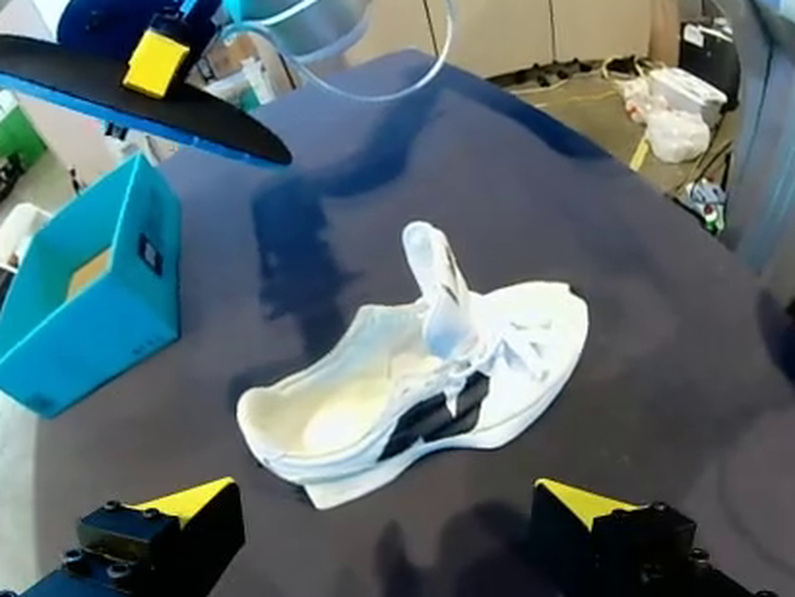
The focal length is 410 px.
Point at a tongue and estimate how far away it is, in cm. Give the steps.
Pixel: (450, 332)
Opposite edges: (425, 223), (455, 355)
Apparent size = √((455 − 425)² + (355 − 223)²) = 135 px
True size ≈ 8.2 cm
Distance from the camera = focal length × true size / apparent size = 410 × 8.2 / 135 = 24.9 cm
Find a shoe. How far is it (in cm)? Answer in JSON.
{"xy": [458, 369], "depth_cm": 26.7}
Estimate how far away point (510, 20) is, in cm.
180.7
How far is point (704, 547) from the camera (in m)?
0.220
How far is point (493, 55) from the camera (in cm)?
199.7
